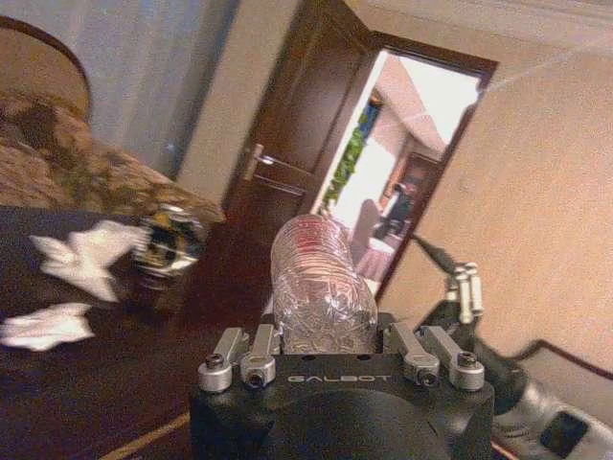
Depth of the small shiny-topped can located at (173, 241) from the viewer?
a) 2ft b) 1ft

a

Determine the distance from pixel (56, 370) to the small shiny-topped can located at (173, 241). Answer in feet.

1ft

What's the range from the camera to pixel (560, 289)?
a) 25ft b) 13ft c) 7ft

c

